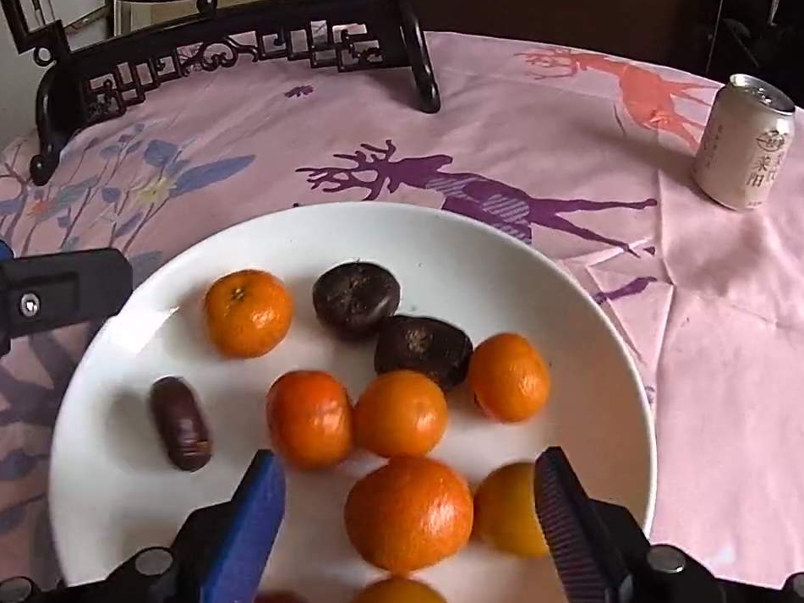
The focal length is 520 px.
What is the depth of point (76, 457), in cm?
18.9
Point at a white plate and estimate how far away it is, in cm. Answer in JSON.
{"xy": [117, 498], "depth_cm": 19.3}
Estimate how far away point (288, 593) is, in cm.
18.0
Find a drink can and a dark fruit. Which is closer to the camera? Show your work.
Drink can: pixel (746, 139), depth: about 28.3 cm
Dark fruit: pixel (357, 296), depth: about 24.3 cm
Comparison: 24.3 < 28.3
Closer: dark fruit
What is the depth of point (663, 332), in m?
0.251
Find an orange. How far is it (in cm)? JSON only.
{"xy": [408, 513], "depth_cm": 15.9}
